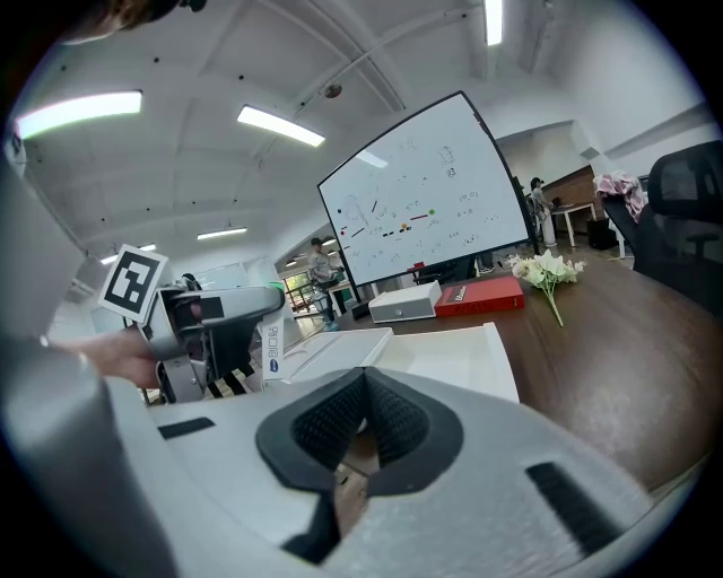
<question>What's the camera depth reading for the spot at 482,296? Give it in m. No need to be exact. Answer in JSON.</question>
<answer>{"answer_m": 0.4}</answer>
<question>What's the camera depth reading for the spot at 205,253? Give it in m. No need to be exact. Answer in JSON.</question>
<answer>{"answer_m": 3.9}</answer>
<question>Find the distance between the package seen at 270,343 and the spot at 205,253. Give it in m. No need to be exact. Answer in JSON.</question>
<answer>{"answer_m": 5.9}</answer>
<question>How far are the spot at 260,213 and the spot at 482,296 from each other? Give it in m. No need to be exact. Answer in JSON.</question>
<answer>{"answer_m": 5.8}</answer>
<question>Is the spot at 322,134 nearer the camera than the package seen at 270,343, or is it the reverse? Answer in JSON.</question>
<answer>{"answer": "package seen at 270,343"}</answer>
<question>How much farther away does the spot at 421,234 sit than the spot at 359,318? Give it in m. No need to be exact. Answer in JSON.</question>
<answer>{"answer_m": 0.2}</answer>
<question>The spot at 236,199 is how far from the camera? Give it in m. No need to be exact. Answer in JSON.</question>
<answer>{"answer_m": 3.4}</answer>
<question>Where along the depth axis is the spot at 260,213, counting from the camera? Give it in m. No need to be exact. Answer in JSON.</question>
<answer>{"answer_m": 4.5}</answer>
